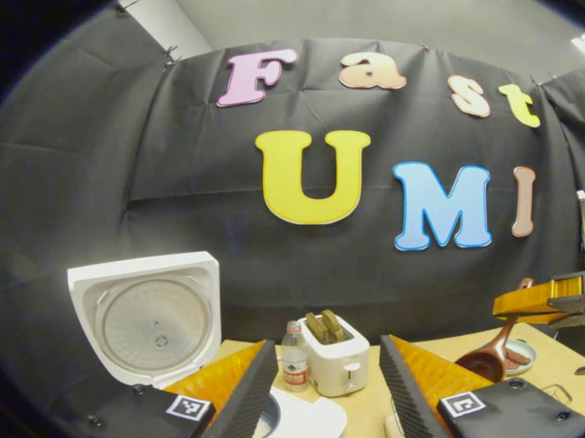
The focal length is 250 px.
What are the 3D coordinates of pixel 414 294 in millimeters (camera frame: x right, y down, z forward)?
(409, 289, 715)

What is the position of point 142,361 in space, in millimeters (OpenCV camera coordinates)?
(-261, 251, 277)

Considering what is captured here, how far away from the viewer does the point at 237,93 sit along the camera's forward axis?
793 mm

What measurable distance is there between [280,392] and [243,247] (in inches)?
20.21

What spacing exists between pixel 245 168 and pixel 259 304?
50.8cm

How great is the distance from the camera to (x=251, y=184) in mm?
766

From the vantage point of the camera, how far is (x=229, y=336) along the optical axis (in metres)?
0.794

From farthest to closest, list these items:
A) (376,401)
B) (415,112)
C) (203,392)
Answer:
(415,112), (376,401), (203,392)

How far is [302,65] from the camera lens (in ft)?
2.509

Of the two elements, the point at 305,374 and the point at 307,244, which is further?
the point at 307,244

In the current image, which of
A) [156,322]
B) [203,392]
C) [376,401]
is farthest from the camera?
[376,401]

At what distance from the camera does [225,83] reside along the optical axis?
31.34 inches

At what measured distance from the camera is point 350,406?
40.7 centimetres

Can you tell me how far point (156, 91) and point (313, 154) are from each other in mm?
806

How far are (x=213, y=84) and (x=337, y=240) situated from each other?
0.833m

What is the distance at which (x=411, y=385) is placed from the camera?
0.071 metres

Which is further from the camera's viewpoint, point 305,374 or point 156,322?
point 305,374

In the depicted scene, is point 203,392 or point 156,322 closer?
point 203,392

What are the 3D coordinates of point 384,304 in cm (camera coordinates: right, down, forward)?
(30.4, 32.6, 73.1)

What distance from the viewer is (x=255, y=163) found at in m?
0.765

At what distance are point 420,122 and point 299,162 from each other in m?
0.456

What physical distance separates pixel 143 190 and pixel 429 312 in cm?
115.9

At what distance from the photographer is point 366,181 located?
738mm
